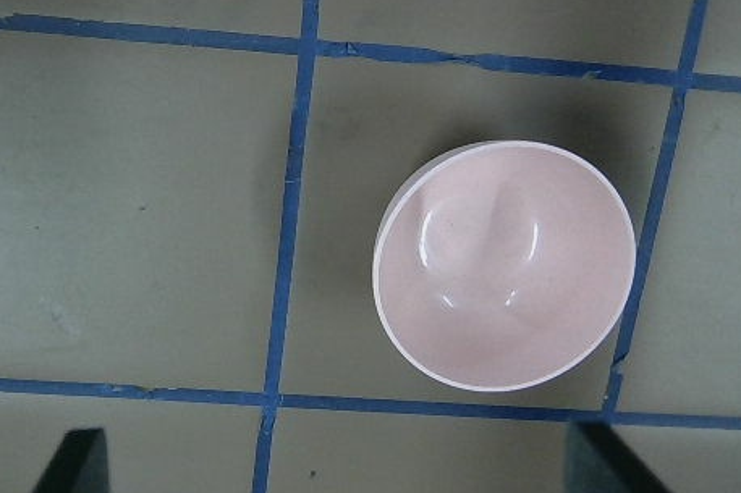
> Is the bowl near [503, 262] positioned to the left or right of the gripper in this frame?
right
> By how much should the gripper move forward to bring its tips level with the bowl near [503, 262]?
323 millimeters
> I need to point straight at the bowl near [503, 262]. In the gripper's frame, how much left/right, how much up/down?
right by 135 millimeters; down by 31 millimeters
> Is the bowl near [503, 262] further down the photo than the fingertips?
no
